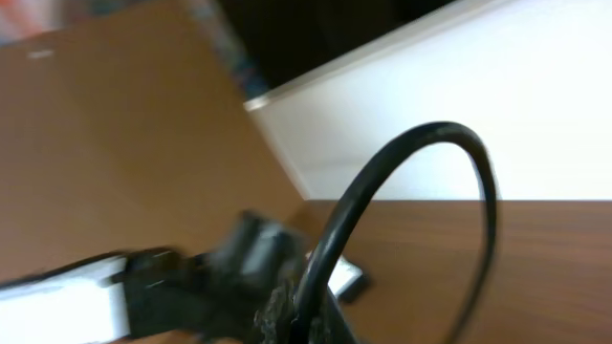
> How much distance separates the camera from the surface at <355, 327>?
0.597 m.
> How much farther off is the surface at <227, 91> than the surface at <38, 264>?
0.304 m.
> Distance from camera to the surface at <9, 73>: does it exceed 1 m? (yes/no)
No.
